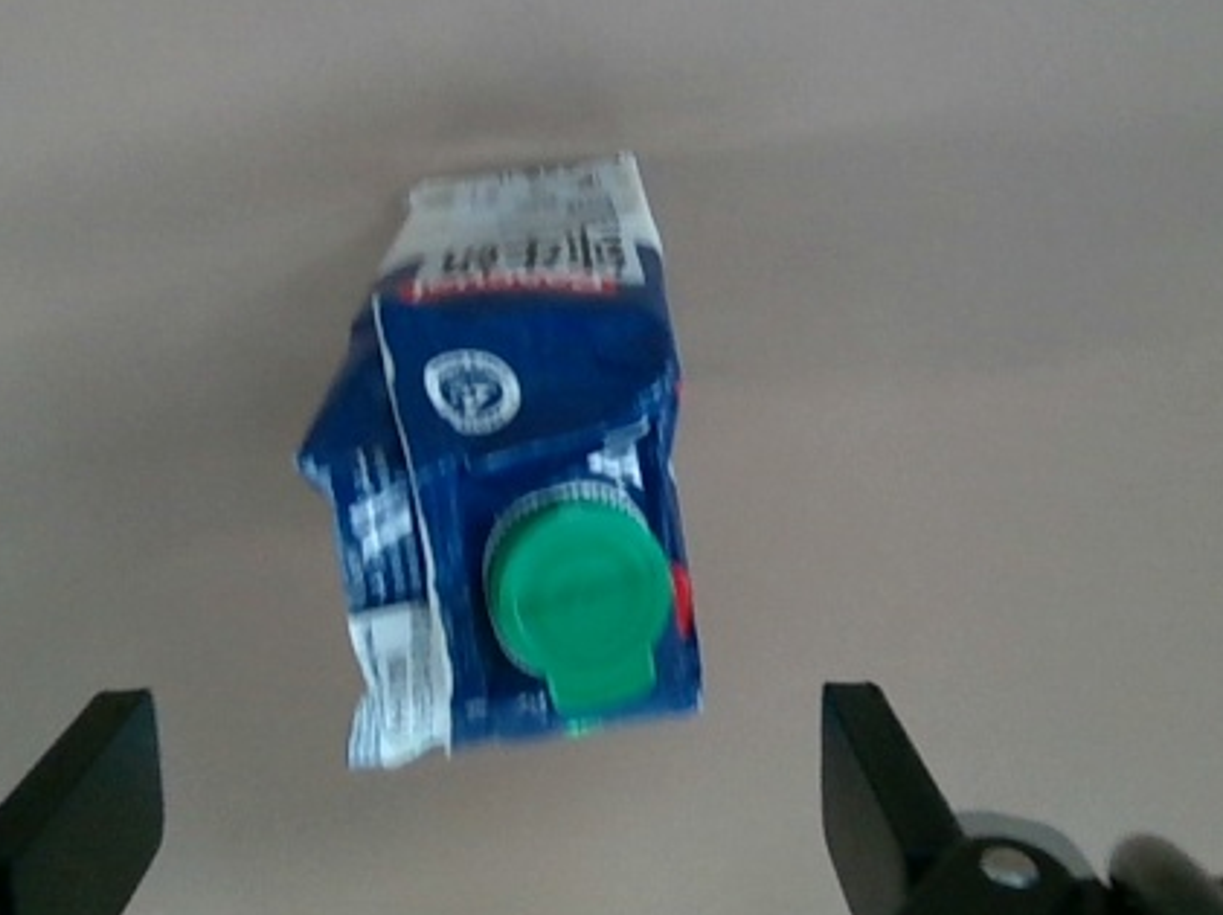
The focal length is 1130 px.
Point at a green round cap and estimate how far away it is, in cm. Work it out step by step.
Location: (579, 582)
Endpoints: (579, 501), (579, 713)
Apparent size = 713 - 501 = 212 px
Physical size ≈ 3.8 cm
Depth = focal length * physical size / apparent size = 1130 * 3.8 / 212 = 20.3 cm
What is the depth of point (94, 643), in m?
0.42
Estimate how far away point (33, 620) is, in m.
0.42
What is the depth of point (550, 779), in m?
0.45
